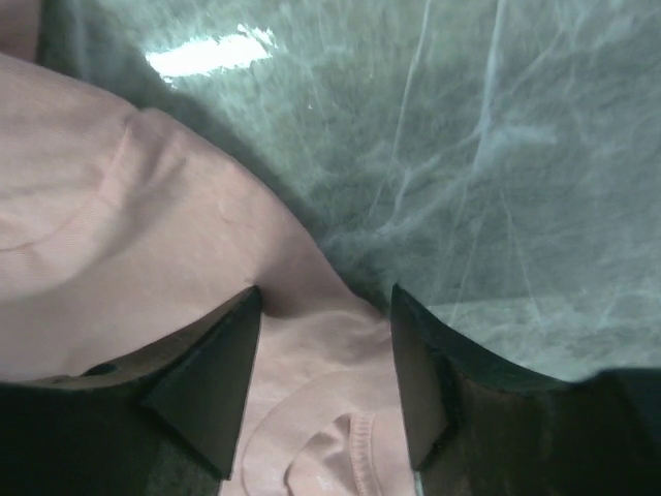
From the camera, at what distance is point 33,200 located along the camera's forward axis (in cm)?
12.9

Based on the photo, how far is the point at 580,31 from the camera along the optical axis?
102 millimetres

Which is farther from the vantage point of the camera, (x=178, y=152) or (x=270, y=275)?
(x=270, y=275)

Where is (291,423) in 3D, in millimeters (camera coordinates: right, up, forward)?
(-21, -79, 180)

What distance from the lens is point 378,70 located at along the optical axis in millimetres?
111

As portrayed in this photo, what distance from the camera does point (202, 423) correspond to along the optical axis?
0.279ft

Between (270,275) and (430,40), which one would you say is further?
(270,275)

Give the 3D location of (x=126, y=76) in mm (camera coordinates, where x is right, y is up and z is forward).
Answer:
(-62, 49, 117)

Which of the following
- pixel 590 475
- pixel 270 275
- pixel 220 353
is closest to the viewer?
pixel 590 475

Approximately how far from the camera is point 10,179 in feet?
0.407

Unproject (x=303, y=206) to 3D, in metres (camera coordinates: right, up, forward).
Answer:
(-0.012, 0.013, 0.134)

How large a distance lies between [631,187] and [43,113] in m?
0.172

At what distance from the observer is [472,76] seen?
0.110 meters

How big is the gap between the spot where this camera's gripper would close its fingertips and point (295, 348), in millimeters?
26

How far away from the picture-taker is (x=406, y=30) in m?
0.105

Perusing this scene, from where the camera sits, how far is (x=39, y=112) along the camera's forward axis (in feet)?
0.367

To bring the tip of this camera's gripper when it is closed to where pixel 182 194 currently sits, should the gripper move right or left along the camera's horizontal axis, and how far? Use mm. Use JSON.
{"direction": "left", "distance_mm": 45}

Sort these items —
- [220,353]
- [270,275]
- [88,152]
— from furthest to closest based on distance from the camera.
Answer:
[270,275] → [88,152] → [220,353]

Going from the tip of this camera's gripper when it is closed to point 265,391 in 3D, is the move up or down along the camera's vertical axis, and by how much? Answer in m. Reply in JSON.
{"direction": "down", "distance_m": 0.044}

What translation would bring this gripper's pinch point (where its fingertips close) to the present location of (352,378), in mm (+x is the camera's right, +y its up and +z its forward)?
(11, -36, 16)

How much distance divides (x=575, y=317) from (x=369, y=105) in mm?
107

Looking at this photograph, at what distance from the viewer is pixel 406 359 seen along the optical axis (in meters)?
0.107

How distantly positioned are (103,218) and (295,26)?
0.085 m

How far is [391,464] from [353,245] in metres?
0.123

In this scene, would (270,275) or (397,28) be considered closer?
(397,28)

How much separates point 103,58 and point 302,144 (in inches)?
2.41

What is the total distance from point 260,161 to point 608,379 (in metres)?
0.112
